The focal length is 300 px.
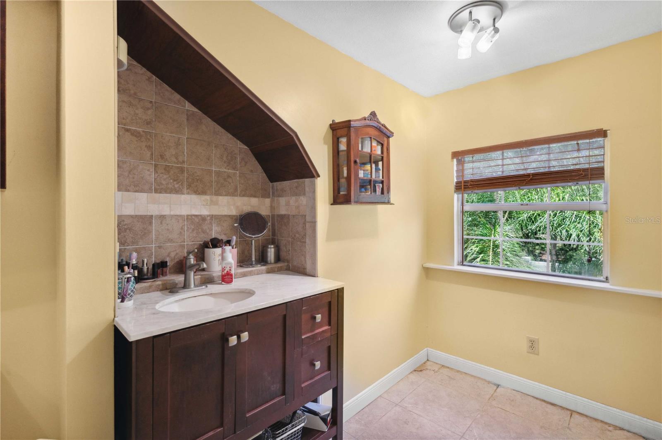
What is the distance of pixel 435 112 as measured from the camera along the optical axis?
289 centimetres

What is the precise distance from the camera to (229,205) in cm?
195

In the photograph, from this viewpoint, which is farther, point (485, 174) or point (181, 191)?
point (485, 174)

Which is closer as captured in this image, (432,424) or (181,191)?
(181,191)

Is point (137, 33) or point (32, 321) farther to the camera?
point (137, 33)

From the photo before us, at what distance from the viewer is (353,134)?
6.57ft

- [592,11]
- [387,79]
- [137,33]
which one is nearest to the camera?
[137,33]

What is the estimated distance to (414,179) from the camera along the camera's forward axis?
2.79 m

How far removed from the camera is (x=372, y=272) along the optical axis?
7.82 ft

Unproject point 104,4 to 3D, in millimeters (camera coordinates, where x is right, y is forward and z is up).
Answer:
(-870, 1172, 827)

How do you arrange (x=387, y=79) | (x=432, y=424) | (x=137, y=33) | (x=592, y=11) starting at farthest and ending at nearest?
(x=387, y=79)
(x=432, y=424)
(x=592, y=11)
(x=137, y=33)

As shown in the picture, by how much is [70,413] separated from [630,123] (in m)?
3.29

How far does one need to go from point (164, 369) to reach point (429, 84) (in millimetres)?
2739

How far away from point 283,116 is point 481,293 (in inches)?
85.4

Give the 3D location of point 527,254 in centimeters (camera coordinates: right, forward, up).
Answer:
(160, 248, -28)

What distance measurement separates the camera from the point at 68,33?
3.62ft

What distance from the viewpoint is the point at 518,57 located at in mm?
2205

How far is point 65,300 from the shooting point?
108cm

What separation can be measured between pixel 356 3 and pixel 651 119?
1.96 metres

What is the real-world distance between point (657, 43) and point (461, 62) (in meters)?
1.12

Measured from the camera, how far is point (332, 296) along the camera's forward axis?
1696 millimetres

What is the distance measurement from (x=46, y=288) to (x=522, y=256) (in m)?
2.98

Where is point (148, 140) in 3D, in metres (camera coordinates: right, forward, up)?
(-0.97, 1.62, 0.42)
